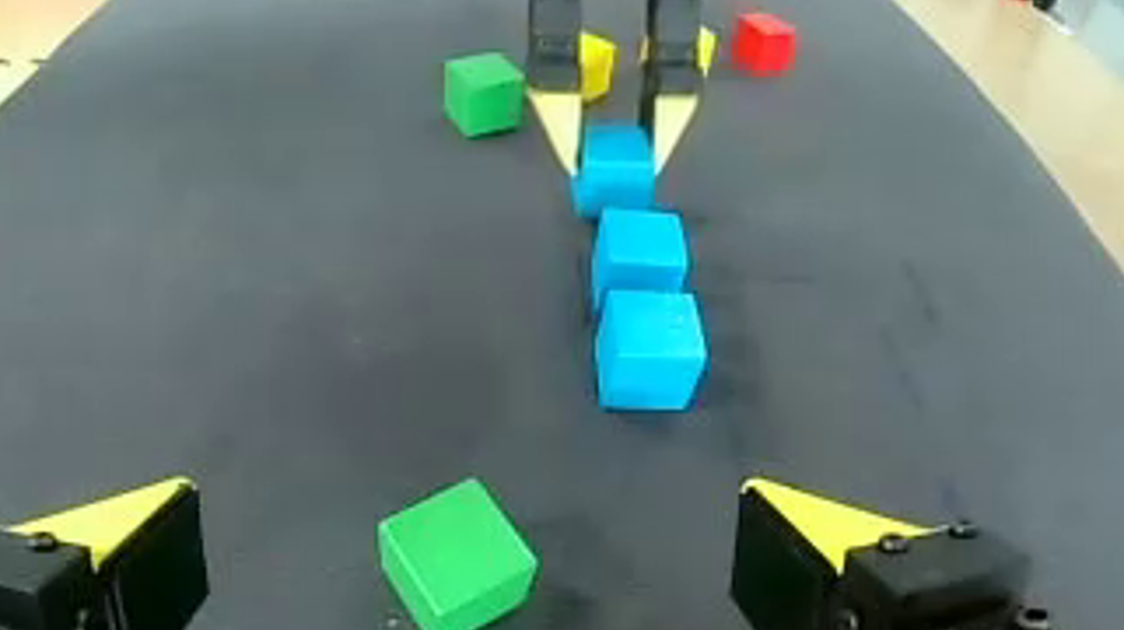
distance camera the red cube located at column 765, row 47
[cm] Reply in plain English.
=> The z-distance from the camera to the red cube located at column 765, row 47 is 44.6 cm.
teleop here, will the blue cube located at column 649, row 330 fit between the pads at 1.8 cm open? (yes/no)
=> no
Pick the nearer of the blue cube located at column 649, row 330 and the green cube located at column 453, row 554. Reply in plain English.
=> Of the blue cube located at column 649, row 330 and the green cube located at column 453, row 554, the lower depth value goes to the green cube.
